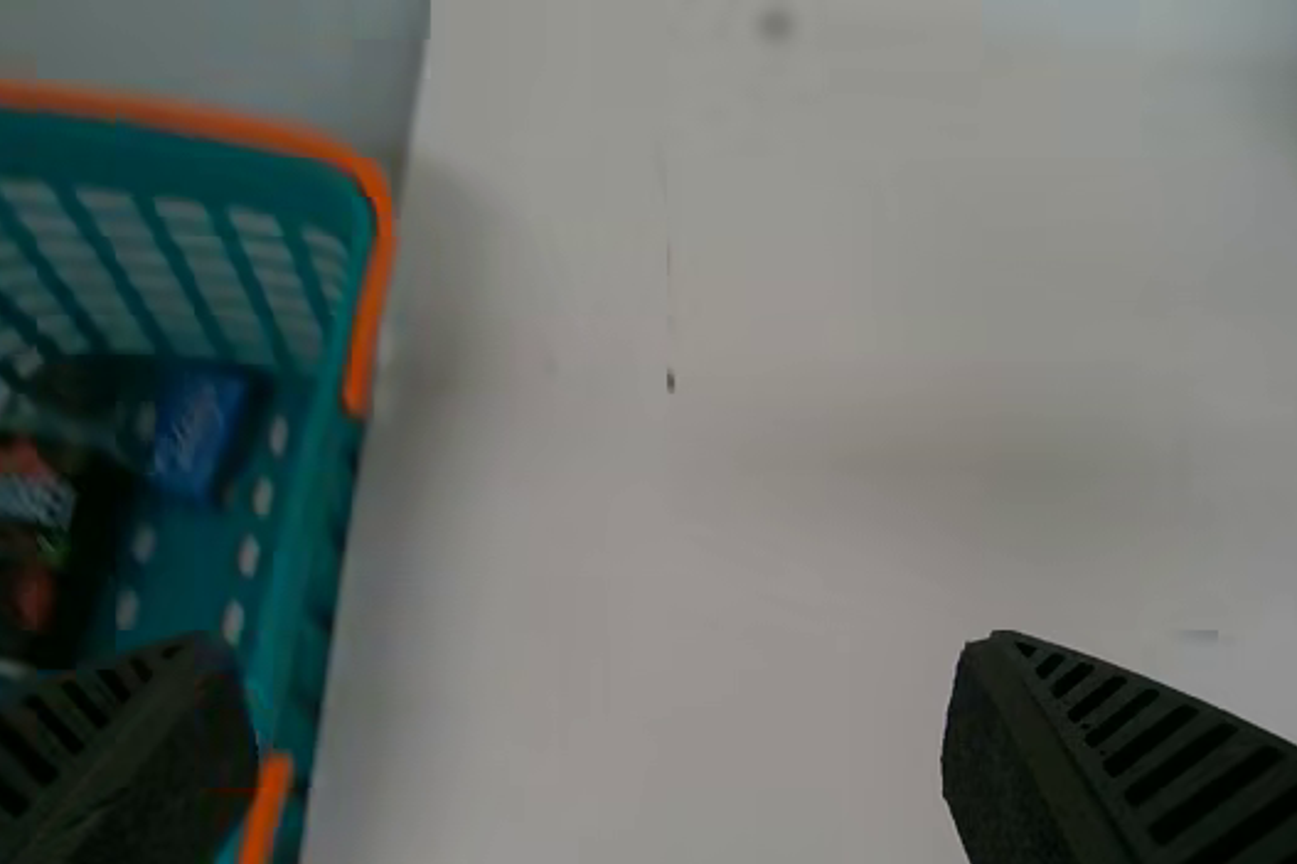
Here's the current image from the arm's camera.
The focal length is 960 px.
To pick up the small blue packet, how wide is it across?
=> Roughly 4.2 centimeters.
